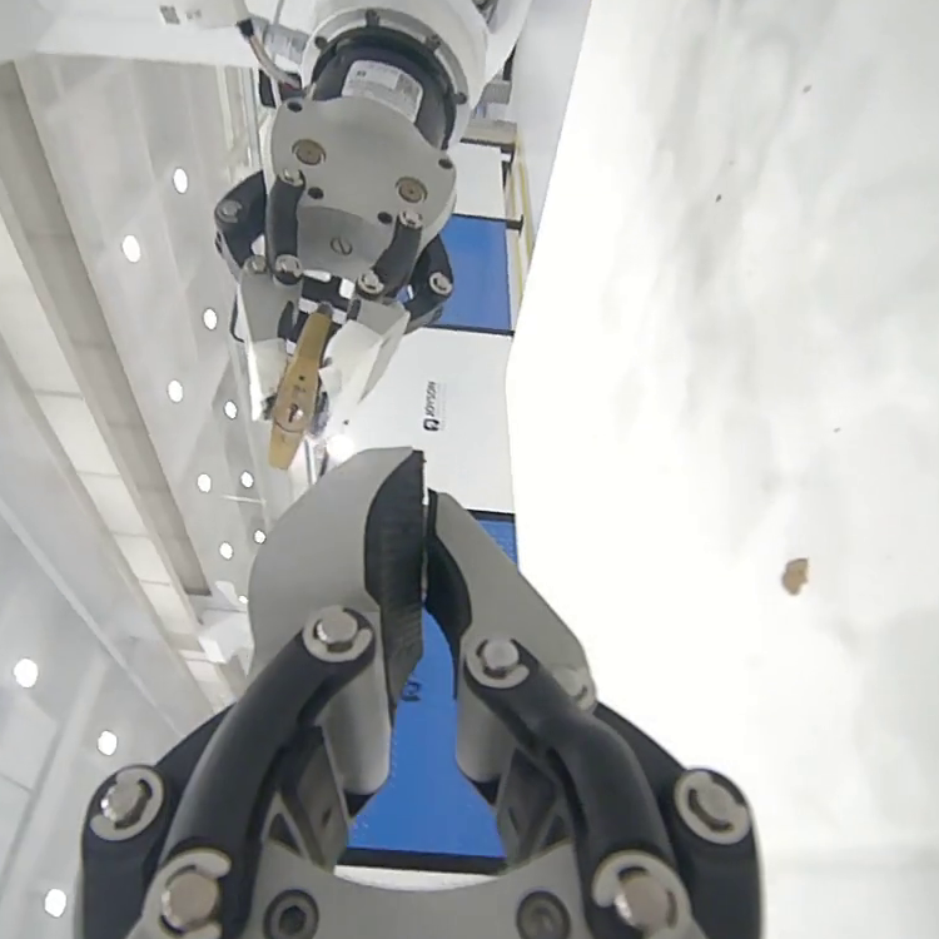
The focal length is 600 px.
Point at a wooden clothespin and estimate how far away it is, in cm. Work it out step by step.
Location: (292, 398)
Edge pixels: (279, 469), (323, 312)
Apparent size = √((323 - 279)² + (469 - 312)²) = 163 px
Physical size ≈ 5.3 cm
Depth = focal length · physical size / apparent size = 600 · 5.3 / 163 = 19.5 cm
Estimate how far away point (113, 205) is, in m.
4.127
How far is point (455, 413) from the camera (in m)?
3.244
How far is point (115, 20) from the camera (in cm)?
324.2
